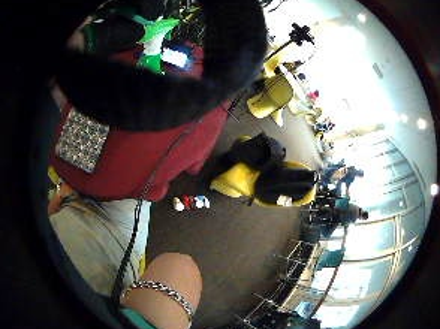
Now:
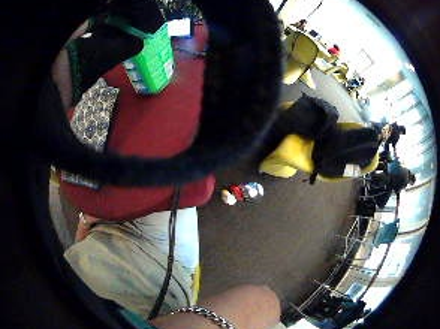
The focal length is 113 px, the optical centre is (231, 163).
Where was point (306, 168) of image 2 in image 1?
[247, 192]
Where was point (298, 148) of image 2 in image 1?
[243, 176]
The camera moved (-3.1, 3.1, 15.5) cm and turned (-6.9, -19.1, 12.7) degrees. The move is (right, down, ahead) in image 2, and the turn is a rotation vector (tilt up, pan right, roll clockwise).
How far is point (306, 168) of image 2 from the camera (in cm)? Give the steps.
Match in image 1: (247, 192)
Lens distortion: too large to triangulate
Depth by eye ≈ 58.0 cm
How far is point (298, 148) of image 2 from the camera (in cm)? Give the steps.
Match in image 1: (243, 176)
Lens distortion: too large to triangulate
Depth by eye ≈ 59.3 cm
